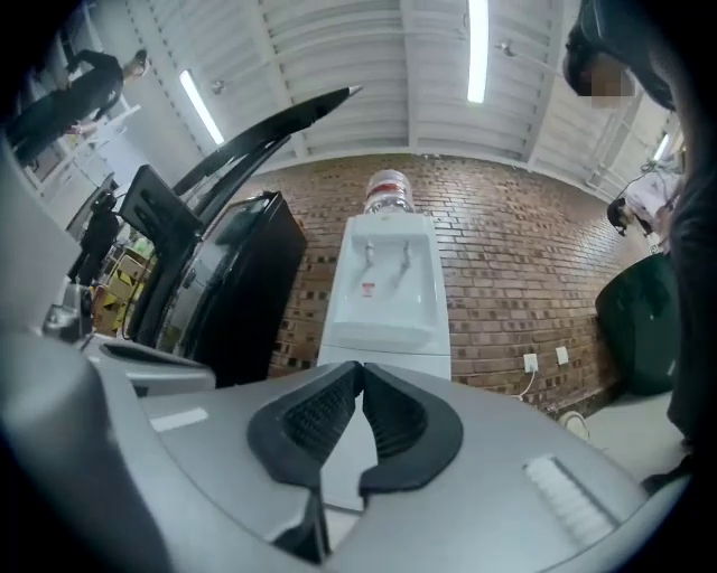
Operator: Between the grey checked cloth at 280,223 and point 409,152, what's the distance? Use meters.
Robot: no grey checked cloth visible
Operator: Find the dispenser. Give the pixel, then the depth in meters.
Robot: 388,285, 0.45 m
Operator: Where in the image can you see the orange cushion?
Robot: not in the image
